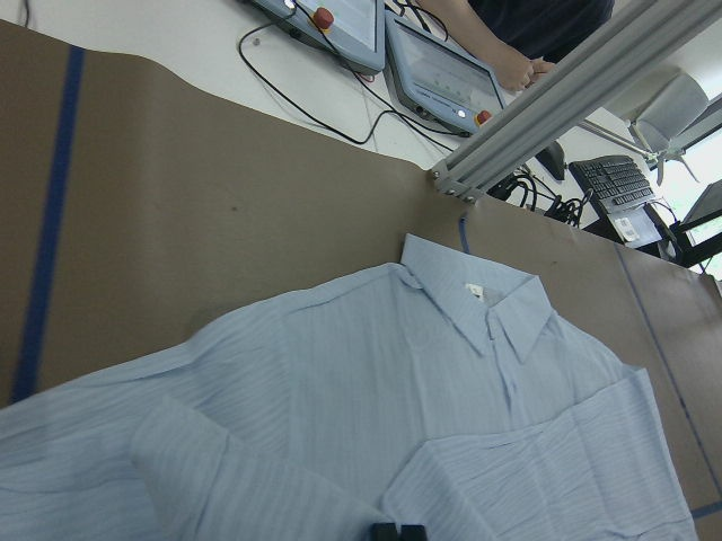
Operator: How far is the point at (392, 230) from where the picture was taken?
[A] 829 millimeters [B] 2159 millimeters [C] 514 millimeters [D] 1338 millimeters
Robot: C
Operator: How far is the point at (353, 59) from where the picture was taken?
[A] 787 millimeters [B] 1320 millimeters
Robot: A
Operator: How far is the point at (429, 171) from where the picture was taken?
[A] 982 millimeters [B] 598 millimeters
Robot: B
